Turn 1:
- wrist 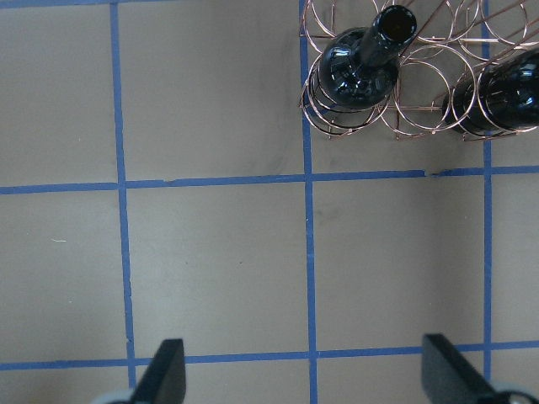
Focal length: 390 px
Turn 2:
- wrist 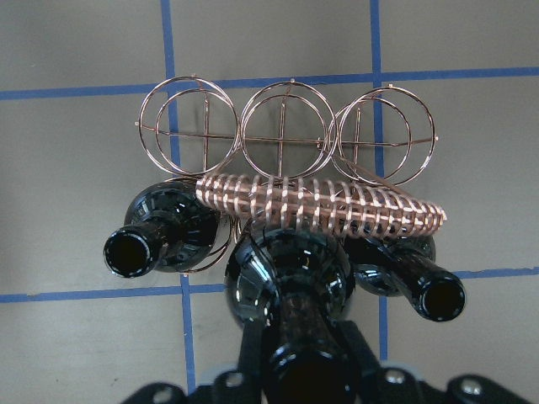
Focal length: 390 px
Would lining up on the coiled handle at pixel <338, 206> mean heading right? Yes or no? Yes.
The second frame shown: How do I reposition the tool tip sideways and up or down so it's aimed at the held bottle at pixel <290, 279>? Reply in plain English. To face the held bottle at pixel <290, 279> head-on, the hand should translate 3 millimeters to the left and 21 millimeters up.
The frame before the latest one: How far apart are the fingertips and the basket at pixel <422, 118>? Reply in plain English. Measured from the fingertips, the basket at pixel <422, 118> is 426 millimeters away.
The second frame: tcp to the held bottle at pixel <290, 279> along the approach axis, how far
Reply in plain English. The approach depth from the fingertips to the held bottle at pixel <290, 279> is about 24 millimeters.
